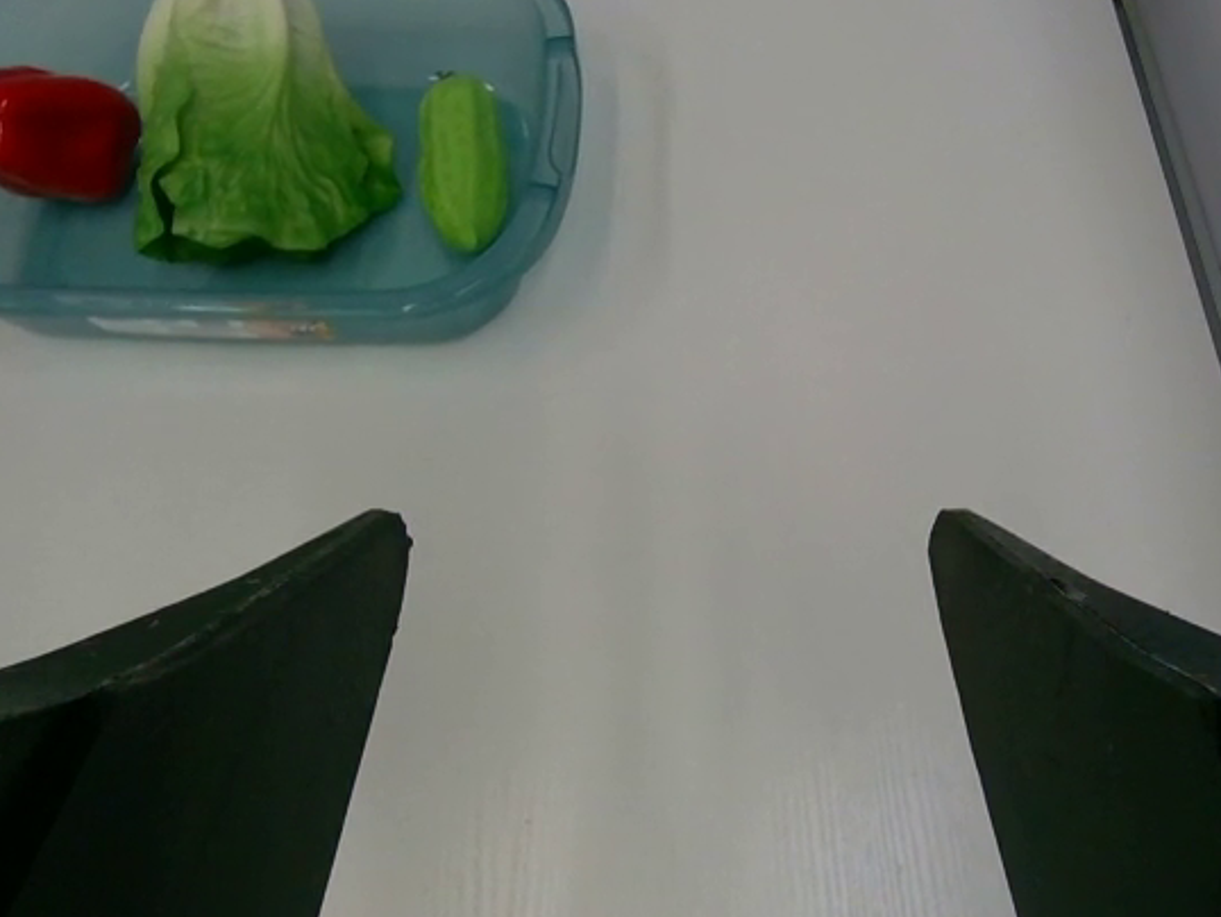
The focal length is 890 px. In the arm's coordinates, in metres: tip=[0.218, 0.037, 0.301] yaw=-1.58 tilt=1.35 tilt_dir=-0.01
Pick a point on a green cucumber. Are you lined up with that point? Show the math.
Green cucumber: at (464, 141)
Where the gripper would land if lowered vertically: (677, 738)
Gap right in the image ≈ -0.120 m
Gap up in the image ≈ 0.307 m
Image right, in the arm's axes = (cos(yaw), sin(yaw)) = (cos(-1.58), sin(-1.58)) = (-0.009, -1.000)
Image up, in the arm's axes = (-sin(yaw), cos(yaw)) = (1.000, -0.009)
Move = gap right * image right + gap up * image up = -0.120 * (-0.009, -1.000) + 0.307 * (1.000, -0.009) = (0.308, 0.117) m
New position = tip + move = (0.218, 0.037) + (0.308, 0.117) = (0.526, 0.154) m
Distance to move = sqrt(0.308^2 + 0.117^2) = 0.329 m
Lined up (within 0.02 m)? 0.329 >= 0.02, so no
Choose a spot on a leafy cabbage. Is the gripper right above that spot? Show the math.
Leafy cabbage: at (262, 153)
Where the gripper would land if lowered vertically: (677, 738)
Gap right in the image ≈ -0.216 m
Gap up in the image ≈ 0.275 m
Image right, in the arm's axes = (cos(yaw), sin(yaw)) = (cos(-1.58), sin(-1.58)) = (-0.009, -1.000)
Image up, in the arm's axes = (-sin(yaw), cos(yaw)) = (1.000, -0.009)
Move = gap right * image right + gap up * image up = -0.216 * (-0.009, -1.000) + 0.275 * (1.000, -0.009) = (0.277, 0.214) m
New position = tip + move = (0.218, 0.037) + (0.277, 0.214) = (0.495, 0.251) m
Distance to move = sqrt(0.277^2 + 0.214^2) = 0.350 m
Lined up (within 0.02 m)? 0.350 >= 0.02, so no
